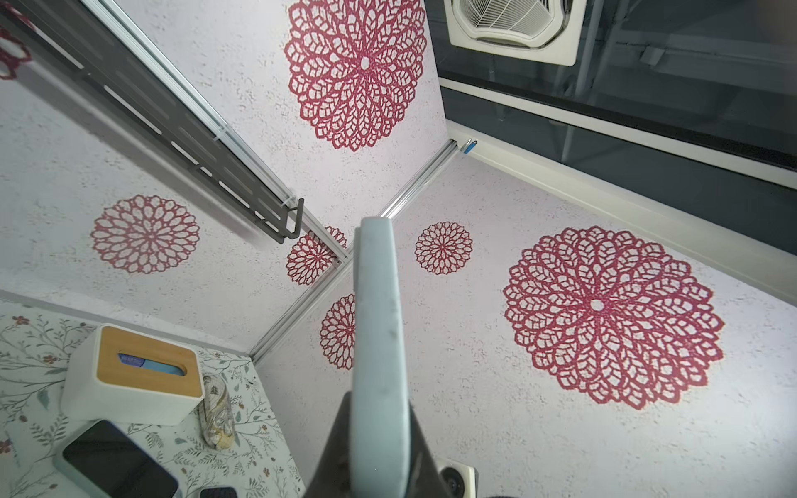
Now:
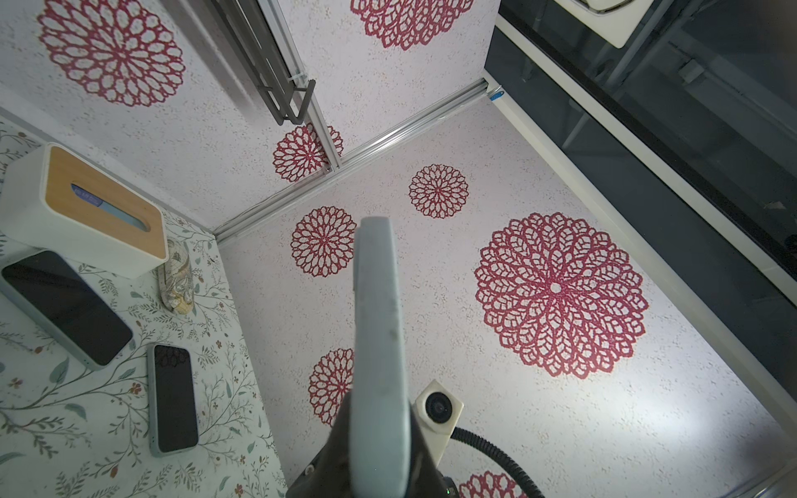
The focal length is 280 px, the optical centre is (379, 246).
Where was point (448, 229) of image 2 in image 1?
[464, 280]
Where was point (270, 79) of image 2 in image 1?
[265, 212]
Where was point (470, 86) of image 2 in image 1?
[441, 149]
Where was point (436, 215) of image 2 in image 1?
[448, 270]
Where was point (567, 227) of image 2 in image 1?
[582, 239]
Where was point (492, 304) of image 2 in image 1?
[536, 344]
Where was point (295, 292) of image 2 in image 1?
[334, 391]
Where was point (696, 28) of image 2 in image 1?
[635, 24]
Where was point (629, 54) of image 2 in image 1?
[584, 66]
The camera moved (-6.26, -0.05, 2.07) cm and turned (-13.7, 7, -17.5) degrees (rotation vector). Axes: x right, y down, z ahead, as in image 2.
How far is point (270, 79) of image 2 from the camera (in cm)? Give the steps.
Same point in image 1: (265, 212)
Lens distortion: small, but non-square pixels can throw off triangulation
Estimated depth ≈ 47.9 cm
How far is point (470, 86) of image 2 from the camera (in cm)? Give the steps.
Same point in image 1: (441, 149)
Lens distortion: small, but non-square pixels can throw off triangulation
Estimated depth ≈ 86.8 cm
